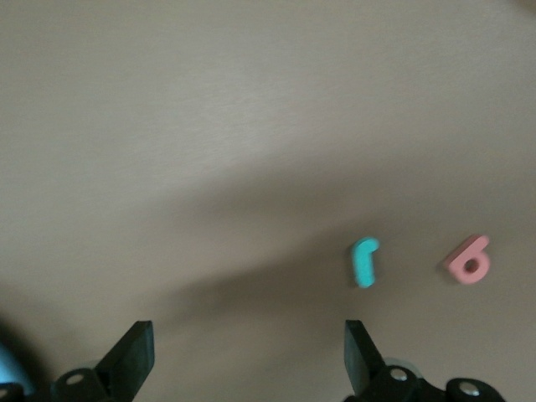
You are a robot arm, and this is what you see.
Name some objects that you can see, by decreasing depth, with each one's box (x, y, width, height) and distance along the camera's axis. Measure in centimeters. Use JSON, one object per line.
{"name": "pink number six", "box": [444, 234, 46, 51], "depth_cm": 23.2}
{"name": "blue object", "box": [352, 237, 27, 51], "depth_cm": 22.0}

